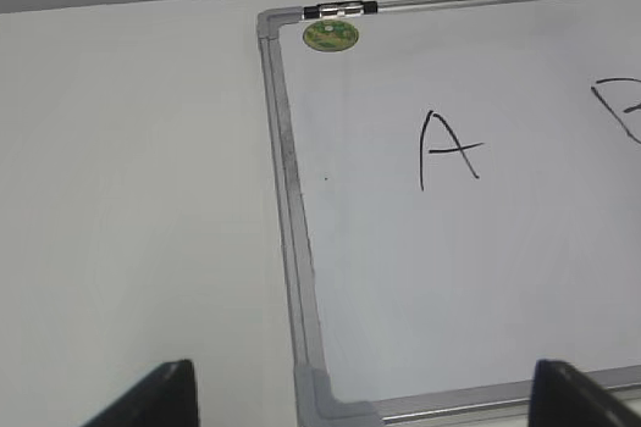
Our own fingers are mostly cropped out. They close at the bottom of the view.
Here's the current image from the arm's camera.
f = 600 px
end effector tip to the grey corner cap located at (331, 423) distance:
238 mm
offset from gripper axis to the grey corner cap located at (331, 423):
9 mm to the left / 146 mm down
